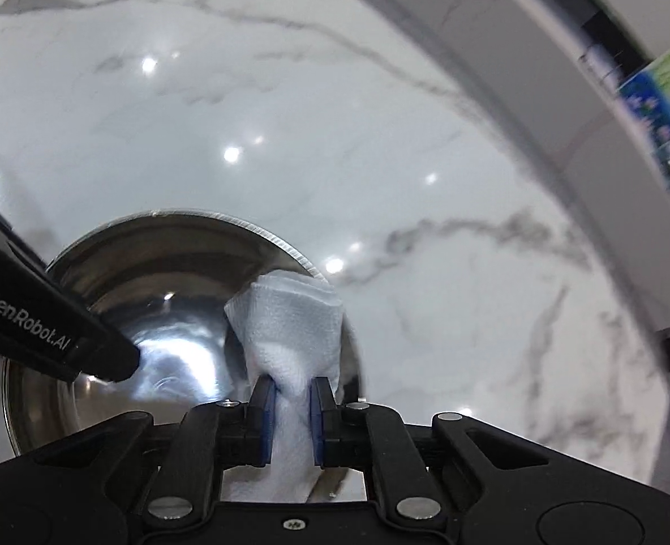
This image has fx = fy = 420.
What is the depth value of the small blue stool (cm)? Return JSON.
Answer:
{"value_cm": null}
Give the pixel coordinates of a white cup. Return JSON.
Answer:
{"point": null}
How far off is the grey ledge at [495, 46] from whoever took this picture (cm)? Return JSON.
Answer:
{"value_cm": 112}
Is a folded white cloth visible? Return JSON.
Answer:
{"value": true}
